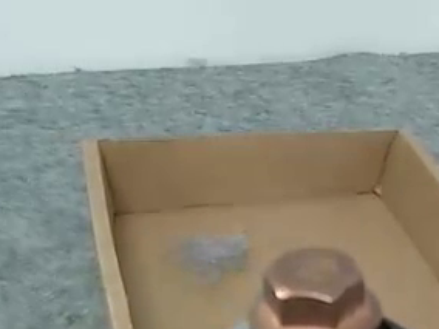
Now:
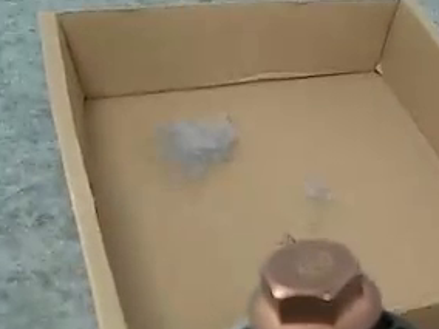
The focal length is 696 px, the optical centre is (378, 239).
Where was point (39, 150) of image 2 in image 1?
[72, 259]
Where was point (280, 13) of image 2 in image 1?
[291, 141]
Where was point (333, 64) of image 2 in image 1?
[336, 185]
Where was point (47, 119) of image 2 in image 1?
[81, 232]
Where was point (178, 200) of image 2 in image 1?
[195, 304]
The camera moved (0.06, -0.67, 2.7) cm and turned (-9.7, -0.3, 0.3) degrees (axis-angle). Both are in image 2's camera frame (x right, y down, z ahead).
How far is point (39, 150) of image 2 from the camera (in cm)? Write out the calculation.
In image 1: (72, 259)
Lens distortion: small
Corrected for the turn = (72, 259) rotated by (9.7, 0.3, -0.3) degrees = (73, 142)
Parallax in x = 73 − 39 = 34 px
Pixels from centre = 73 − 378 = -305 px
Depth = (focal length × move right − pixels from centre × move ahead) ÷ parallax = (696 × 0.06 − (-305) × 2.7) ÷ 34 = (41.76 − (-823.5)) ÷ 34 = 865.26 ÷ 34 = 25.4 cm
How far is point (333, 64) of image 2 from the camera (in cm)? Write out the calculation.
In image 1: (336, 185)
Lens distortion: small
Corrected for the turn = (336, 185) rotated by (9.7, 0.3, -0.3) degrees = (338, 64)
Parallax in x = 338 − 333 = 5 px, too small to triangulate
Estimated depth ≈ 31.5 cm
